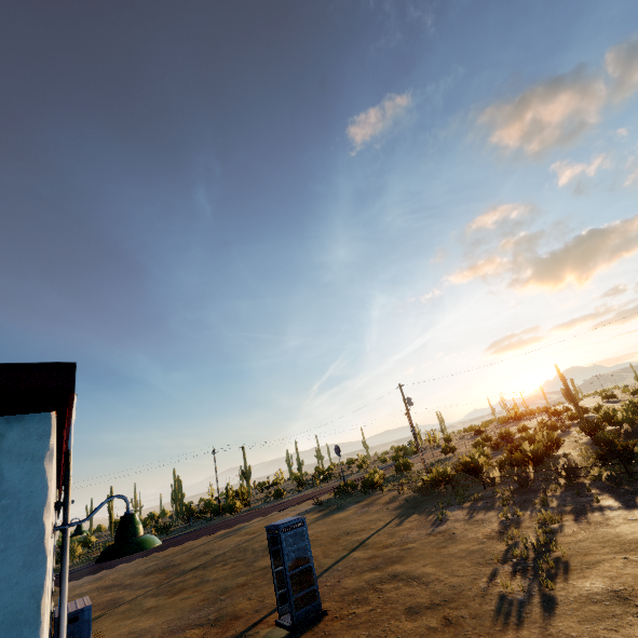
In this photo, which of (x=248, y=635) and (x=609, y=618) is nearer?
(x=609, y=618)

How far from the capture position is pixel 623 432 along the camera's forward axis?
26371 millimetres

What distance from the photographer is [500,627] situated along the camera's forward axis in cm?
749

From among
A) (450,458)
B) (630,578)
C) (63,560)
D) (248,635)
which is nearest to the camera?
(63,560)

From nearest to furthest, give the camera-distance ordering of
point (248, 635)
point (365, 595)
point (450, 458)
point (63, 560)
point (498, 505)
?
point (63, 560), point (248, 635), point (365, 595), point (498, 505), point (450, 458)

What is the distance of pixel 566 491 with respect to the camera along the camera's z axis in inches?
665

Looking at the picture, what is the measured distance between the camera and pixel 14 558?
1612mm

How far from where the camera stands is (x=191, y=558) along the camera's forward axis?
75.1 ft

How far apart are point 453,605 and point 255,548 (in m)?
15.5

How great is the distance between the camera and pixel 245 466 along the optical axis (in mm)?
63691

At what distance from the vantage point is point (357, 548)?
1604 cm

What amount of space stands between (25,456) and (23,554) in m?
0.45

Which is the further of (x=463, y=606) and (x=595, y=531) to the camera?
(x=595, y=531)

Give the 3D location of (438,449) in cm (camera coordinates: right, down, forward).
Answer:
(2280, 2506, 6463)

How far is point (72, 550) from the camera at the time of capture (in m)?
34.4

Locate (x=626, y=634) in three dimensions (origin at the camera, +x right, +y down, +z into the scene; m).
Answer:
(5.79, 5.95, 6.28)

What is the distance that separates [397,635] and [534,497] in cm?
1296

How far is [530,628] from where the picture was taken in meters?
7.17

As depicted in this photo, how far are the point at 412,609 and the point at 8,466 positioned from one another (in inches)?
441

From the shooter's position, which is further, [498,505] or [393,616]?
[498,505]

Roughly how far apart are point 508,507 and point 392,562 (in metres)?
7.21

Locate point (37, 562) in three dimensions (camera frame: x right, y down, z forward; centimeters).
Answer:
(-134, 117, 164)

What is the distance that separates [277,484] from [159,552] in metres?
53.8
